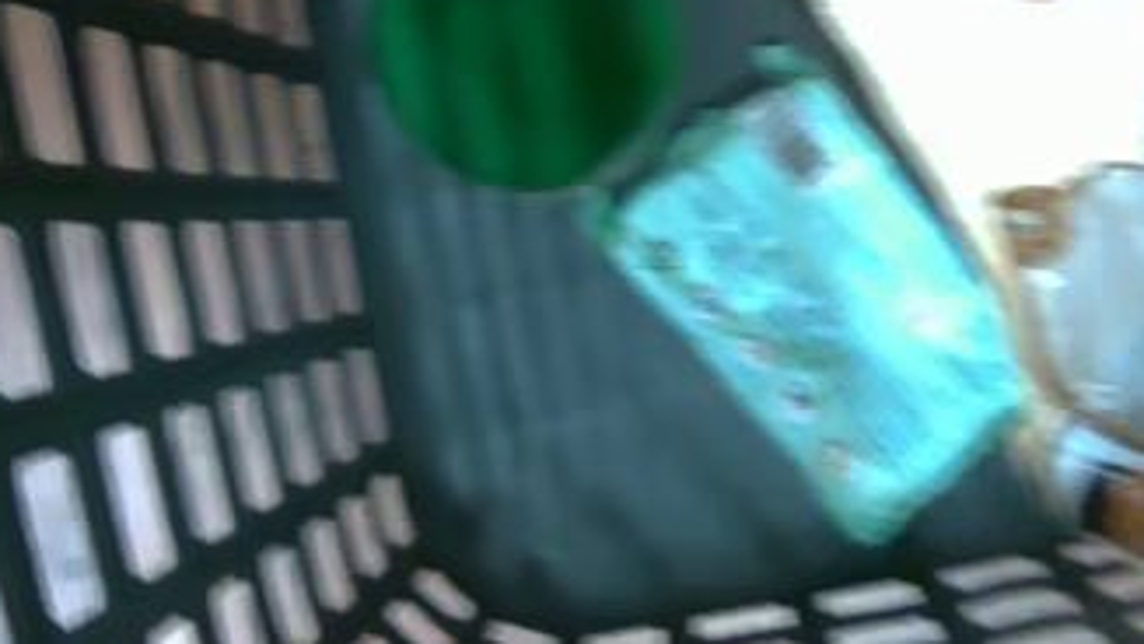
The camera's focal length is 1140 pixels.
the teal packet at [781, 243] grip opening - 7.3 centimeters
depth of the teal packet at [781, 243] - 31.8 centimeters
